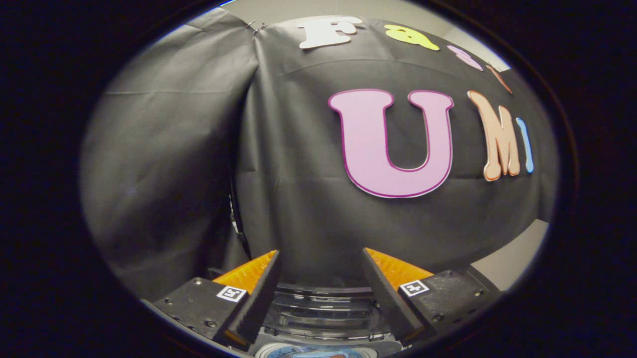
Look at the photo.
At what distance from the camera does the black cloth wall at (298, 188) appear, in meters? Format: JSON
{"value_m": 0.422}
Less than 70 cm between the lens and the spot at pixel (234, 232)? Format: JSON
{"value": true}
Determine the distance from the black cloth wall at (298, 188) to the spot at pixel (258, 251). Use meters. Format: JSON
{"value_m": 0.239}
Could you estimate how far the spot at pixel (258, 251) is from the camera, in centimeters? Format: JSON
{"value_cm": 40.0}
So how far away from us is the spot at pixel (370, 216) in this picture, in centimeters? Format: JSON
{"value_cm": 38.8}
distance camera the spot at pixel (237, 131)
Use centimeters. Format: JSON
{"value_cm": 36.3}
